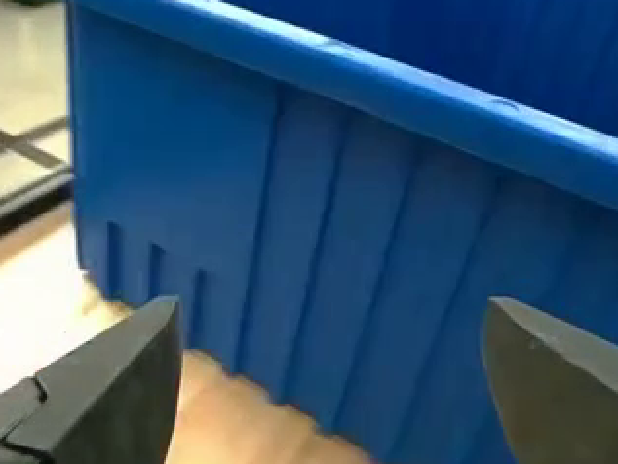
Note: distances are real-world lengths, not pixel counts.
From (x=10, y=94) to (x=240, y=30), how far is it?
8.394 ft

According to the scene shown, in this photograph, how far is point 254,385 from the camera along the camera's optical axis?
0.360 metres

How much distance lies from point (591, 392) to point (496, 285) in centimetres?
16.7

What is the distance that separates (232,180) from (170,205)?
0.164 feet

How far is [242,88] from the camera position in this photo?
0.853 ft

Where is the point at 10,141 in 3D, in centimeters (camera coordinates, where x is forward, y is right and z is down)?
(218.1, -105.2, -31.9)

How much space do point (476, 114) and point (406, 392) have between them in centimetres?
14.1

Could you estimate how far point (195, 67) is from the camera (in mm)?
268

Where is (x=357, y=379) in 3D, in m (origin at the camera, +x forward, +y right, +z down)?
(0.307, 0.023, 0.071)

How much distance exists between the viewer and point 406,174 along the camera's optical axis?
0.237 metres

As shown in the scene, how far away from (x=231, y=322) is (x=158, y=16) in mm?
164

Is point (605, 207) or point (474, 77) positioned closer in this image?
point (605, 207)

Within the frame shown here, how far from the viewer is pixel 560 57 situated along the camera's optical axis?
1.743 feet

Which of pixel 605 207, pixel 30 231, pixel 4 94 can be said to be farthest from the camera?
pixel 4 94

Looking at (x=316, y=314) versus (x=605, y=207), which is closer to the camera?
(x=605, y=207)

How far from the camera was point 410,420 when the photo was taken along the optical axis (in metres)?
0.298

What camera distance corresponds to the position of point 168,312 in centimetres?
9.7

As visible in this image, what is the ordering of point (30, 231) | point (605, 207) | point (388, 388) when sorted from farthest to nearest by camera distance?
point (30, 231)
point (388, 388)
point (605, 207)

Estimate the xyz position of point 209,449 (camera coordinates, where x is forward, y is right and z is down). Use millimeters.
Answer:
(319, -51, 110)

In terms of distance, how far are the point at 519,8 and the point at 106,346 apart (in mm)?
547

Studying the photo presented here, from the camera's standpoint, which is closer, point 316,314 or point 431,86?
point 431,86

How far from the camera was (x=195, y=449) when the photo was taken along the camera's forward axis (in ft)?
1.043

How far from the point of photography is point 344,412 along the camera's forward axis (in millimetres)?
325
